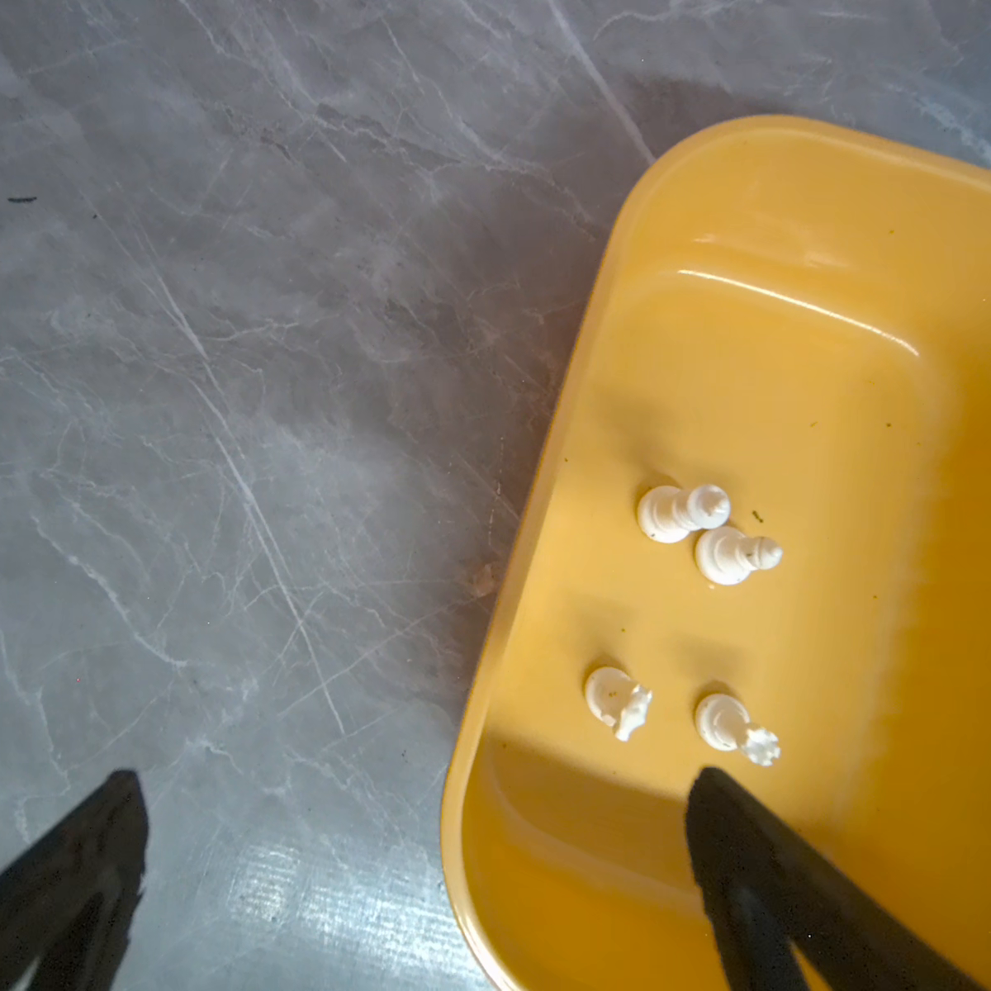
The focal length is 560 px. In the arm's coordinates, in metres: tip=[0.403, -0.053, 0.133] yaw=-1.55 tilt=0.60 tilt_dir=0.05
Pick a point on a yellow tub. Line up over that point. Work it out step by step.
Yellow tub: pixel (848, 141)
Spot straight below the gripper: (419, 673)
Error right in the image ≈ 0.124 m
Error up in the image ≈ 0.150 m
Image right, in the arm's axes = (cos(yaw), sin(yaw)) = (cos(-1.55), sin(-1.55)) = (0.021, -1.000)
Image up, in the arm's axes = (-sin(yaw), cos(yaw)) = (1.000, 0.021)
Move = error right × image right + error up × image up = 0.124 × (0.021, -1.000) + 0.150 × (1.000, 0.021) = (0.153, -0.121) m
New position = tip + move = (0.403, -0.053) + (0.153, -0.121) = (0.556, -0.174) m
Length of the move = √(0.153² + (-0.121)²) = 0.195 m
Lined up before the move (within 0.02 m)? 0.195 ≥ 0.02, so no
